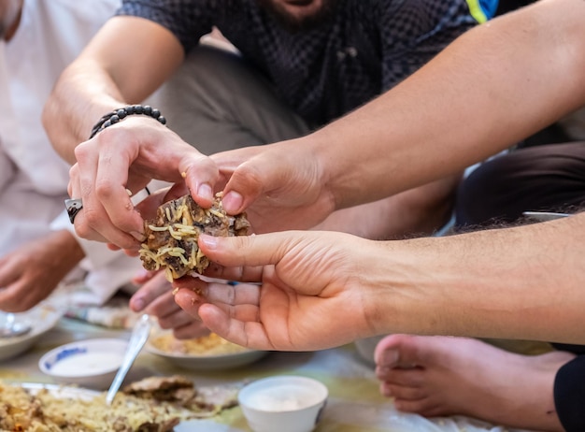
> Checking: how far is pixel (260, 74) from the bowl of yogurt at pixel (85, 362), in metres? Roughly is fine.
0.7 meters
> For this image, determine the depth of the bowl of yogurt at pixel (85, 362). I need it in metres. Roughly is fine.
1.7 meters
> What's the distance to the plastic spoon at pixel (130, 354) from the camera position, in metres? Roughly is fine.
1.6 meters
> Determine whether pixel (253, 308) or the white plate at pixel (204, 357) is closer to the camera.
pixel (253, 308)
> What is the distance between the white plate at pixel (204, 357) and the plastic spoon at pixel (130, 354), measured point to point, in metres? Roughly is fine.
0.1 meters
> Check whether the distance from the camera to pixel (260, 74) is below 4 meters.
yes
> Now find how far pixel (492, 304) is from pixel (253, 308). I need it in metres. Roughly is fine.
0.3 meters
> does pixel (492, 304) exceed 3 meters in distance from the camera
no
